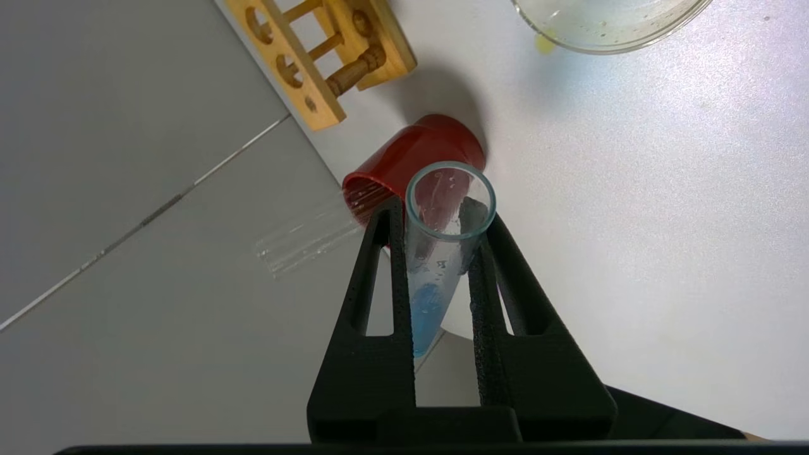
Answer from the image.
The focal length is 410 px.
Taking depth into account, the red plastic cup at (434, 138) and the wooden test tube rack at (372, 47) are 3.2 inches apart.
